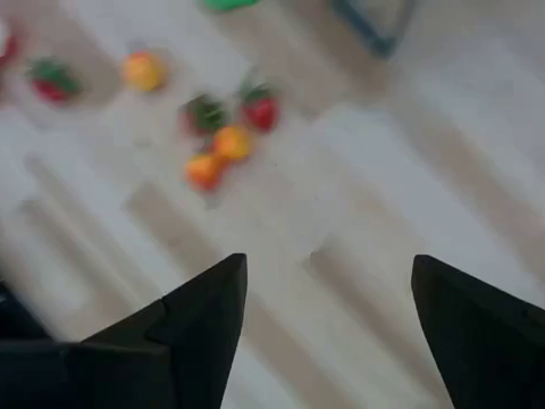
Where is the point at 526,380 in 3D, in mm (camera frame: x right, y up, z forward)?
(42, -29, 58)

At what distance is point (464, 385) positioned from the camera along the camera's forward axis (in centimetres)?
7.6

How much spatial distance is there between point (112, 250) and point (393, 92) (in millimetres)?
290

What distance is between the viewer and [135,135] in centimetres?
34.5

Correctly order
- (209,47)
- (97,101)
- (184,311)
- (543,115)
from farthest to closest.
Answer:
(97,101) > (209,47) > (543,115) > (184,311)

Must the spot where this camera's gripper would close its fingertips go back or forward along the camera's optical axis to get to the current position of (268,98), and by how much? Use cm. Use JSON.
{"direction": "forward", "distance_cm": 18.4}

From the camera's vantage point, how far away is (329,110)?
30.8 cm

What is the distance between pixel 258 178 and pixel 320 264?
9.2 centimetres

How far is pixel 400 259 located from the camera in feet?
0.999

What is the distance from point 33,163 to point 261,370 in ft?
0.963

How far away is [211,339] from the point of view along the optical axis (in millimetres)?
77

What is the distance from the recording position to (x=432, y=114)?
0.292 metres

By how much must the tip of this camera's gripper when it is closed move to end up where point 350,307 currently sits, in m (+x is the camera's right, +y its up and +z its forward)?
(0.050, -0.070, 0.208)

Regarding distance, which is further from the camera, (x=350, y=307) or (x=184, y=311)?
(x=350, y=307)

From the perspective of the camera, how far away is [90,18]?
1.139 ft

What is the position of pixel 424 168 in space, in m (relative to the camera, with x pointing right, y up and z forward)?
(0.125, 0.029, 0.296)

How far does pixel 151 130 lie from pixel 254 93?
10.9 centimetres

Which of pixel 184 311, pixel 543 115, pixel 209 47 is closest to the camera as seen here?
pixel 184 311

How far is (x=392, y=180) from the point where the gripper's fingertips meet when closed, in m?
0.214

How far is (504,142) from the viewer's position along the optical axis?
0.282 m

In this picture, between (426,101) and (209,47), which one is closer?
(426,101)

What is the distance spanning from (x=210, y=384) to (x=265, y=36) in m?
0.299

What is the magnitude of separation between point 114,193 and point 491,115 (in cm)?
33.5

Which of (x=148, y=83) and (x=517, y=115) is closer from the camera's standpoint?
(x=517, y=115)

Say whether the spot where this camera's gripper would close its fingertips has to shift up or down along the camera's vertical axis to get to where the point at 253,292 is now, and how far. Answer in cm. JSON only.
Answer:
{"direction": "down", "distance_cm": 6.0}

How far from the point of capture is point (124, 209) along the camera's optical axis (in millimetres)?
353

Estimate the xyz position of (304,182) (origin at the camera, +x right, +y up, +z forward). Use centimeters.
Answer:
(2.8, 1.9, 31.7)
